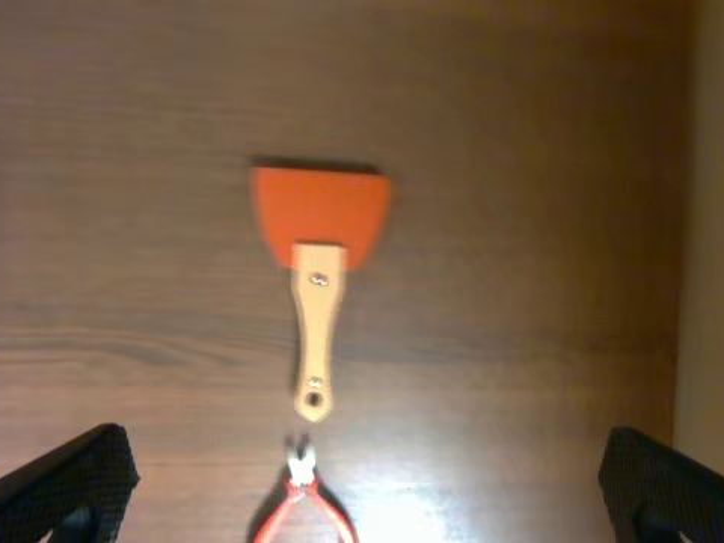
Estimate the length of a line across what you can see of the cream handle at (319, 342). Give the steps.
True span ~ 12.7 cm
Opposite edges: (319, 245), (319, 420)
Apparent span = 420 - 245 = 175 px
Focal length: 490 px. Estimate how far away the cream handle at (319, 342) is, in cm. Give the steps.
Distance from the camera = focal length * true span / apparent span = 490 * 12.7 / 175 = 35.6 cm
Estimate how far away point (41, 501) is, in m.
0.07
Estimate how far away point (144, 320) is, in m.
0.35
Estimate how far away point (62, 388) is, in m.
0.34
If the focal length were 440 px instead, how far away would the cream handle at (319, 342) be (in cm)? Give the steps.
Distance from the camera = focal length * true span / apparent span = 440 * 12.7 / 175 = 31.9 cm
